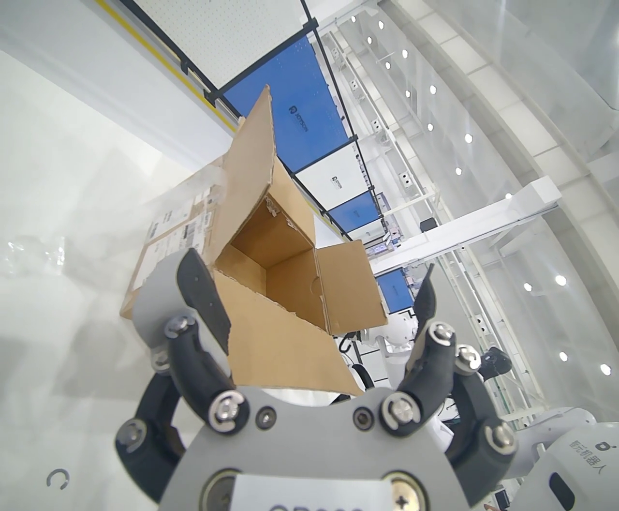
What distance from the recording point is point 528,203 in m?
4.202

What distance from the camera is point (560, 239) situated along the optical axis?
419.1cm

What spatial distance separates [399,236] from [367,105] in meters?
3.482

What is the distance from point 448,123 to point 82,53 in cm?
650.8

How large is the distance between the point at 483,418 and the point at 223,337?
10.0 centimetres

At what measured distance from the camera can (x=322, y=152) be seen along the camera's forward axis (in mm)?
3286

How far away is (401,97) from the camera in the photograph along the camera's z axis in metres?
6.161

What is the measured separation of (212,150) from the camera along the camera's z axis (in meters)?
1.940

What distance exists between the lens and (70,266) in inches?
9.92

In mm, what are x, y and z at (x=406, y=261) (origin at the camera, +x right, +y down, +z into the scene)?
(2385, 142, 6010)

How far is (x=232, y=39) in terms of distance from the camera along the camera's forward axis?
6.065ft

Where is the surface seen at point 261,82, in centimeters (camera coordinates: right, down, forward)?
(-54.2, -172.9, 224.1)

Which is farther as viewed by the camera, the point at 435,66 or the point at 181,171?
the point at 435,66

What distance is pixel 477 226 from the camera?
4883 millimetres

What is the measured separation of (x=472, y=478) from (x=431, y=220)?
6.733 metres

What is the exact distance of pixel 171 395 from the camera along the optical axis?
0.079 metres

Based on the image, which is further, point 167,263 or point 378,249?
point 378,249

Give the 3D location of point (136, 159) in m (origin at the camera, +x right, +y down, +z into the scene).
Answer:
(-0.316, -0.169, 0.392)

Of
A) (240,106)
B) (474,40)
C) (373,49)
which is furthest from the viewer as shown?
(373,49)

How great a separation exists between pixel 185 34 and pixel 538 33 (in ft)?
17.056

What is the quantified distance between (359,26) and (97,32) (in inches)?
278.42

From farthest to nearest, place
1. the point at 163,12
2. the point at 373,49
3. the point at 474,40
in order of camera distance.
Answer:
the point at 373,49
the point at 474,40
the point at 163,12

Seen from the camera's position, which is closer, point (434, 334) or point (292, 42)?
point (434, 334)
